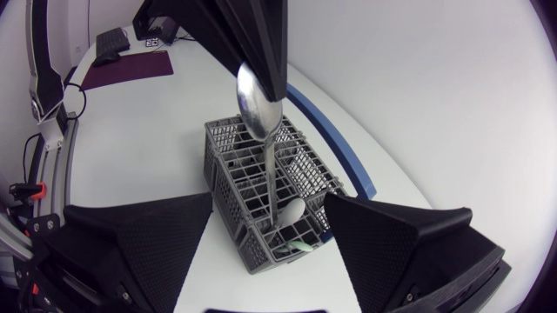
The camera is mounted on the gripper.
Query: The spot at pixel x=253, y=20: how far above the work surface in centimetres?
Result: 29.9 cm
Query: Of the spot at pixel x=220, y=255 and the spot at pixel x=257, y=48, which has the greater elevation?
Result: the spot at pixel x=257, y=48
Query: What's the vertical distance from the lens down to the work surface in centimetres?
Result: 31.2 cm
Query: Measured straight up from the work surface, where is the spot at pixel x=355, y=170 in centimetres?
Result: 21.2 cm
